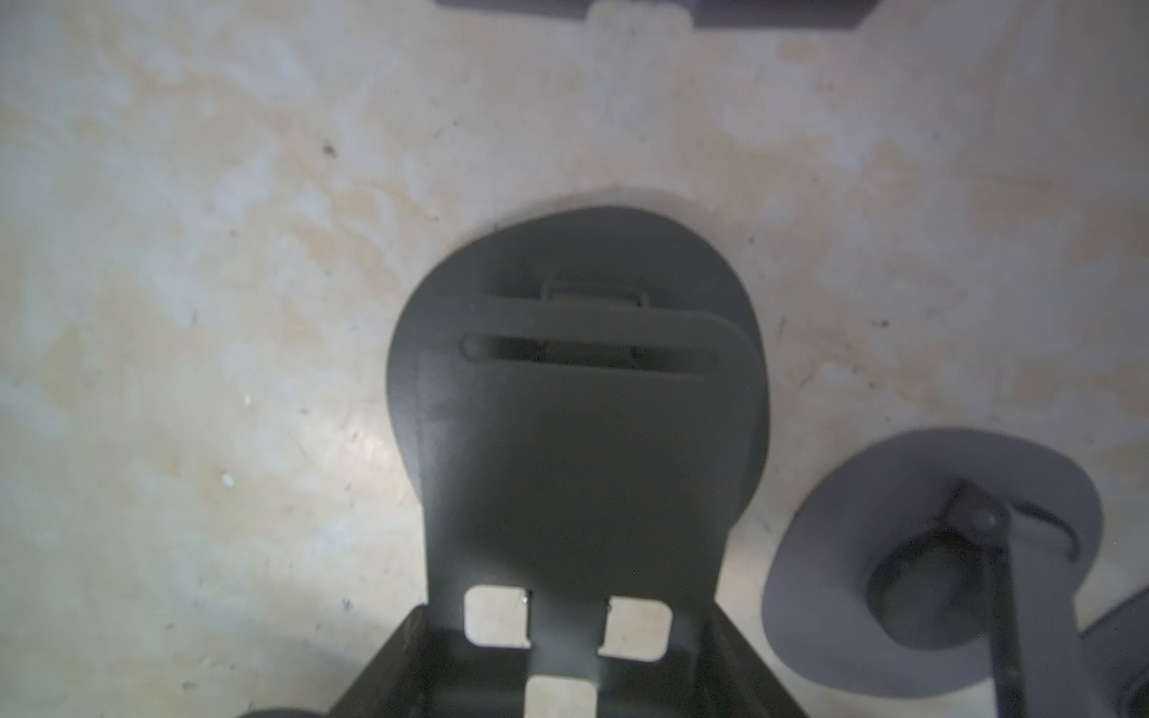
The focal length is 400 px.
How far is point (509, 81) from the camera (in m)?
0.08
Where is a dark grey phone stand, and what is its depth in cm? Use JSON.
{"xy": [548, 504], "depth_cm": 7.4}
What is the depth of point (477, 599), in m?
0.11
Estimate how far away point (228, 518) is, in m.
0.11
